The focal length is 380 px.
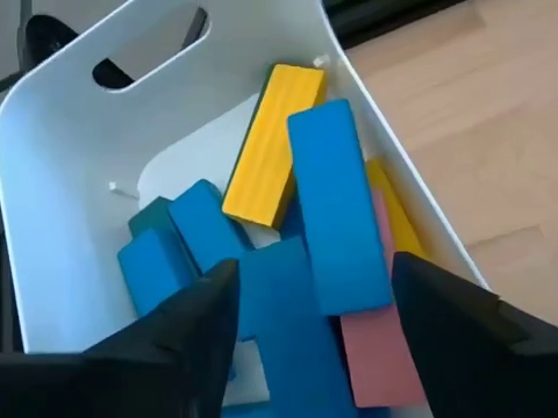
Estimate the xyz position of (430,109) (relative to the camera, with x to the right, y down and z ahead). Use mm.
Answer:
(72, -47, 181)

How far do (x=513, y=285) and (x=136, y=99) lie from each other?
7.37 inches

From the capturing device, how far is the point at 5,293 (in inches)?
8.31

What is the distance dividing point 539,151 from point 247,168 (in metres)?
0.126

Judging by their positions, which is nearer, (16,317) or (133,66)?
(133,66)

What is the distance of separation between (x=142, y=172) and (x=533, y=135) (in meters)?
0.199

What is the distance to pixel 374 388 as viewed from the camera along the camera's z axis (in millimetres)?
127

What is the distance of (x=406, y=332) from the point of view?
9.5 cm

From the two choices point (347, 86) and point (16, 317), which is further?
point (16, 317)

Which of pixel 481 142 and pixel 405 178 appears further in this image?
pixel 481 142

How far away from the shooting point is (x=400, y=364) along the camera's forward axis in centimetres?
12.6

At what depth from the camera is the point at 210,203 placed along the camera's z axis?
0.178 metres

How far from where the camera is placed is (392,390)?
12.5 centimetres

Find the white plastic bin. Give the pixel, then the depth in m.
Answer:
(50, 209), 0.157 m

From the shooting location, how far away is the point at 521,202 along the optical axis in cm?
16.0

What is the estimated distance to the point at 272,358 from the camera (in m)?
0.141

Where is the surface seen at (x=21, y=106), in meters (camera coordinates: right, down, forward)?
(-0.107, -0.043, 0.154)

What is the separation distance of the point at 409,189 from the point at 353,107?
4.5 cm
